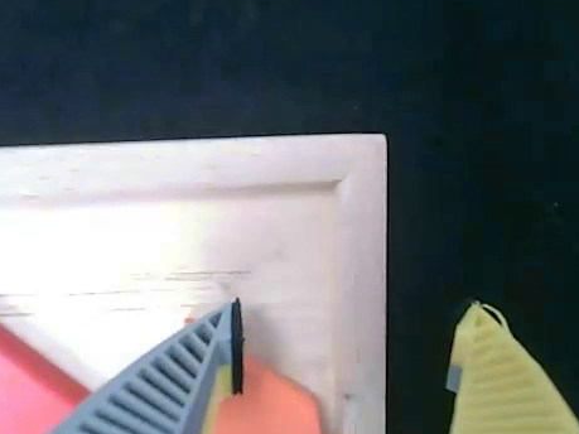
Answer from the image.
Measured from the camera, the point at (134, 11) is 113 millimeters away.
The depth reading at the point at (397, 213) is 130 millimeters.
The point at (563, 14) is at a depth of 129 millimeters.
